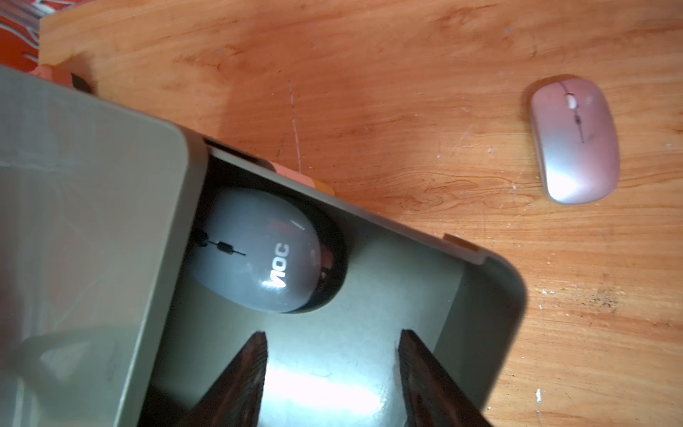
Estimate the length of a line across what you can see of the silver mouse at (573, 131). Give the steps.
True size ≈ 11.1 cm
Opposite edges: (563, 80), (588, 202)
Size in pixels = √((588 - 563)² + (202 - 80)²) = 125 px
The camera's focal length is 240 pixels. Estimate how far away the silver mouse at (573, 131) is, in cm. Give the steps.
Depth = focal length × true size / size in pixels = 240 × 11.1 / 125 = 21.3 cm
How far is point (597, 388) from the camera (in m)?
0.226
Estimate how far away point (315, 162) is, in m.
0.309
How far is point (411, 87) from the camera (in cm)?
27.9
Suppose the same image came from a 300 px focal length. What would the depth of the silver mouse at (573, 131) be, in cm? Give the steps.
Depth = focal length × true size / size in pixels = 300 × 11.1 / 125 = 26.6 cm
